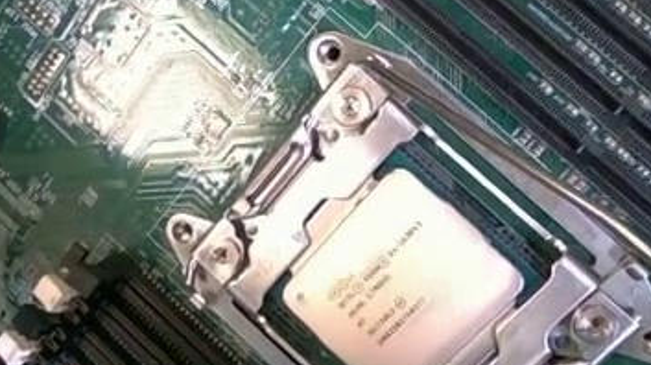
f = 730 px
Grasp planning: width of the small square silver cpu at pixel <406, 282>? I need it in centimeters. Around 4.1 cm across.
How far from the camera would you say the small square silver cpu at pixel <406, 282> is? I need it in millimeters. About 159 mm from the camera.
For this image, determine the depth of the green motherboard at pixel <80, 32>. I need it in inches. Roughly 7.1 in from the viewpoint.
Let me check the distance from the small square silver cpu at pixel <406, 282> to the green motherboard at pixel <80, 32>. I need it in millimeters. It comes to 101 mm.
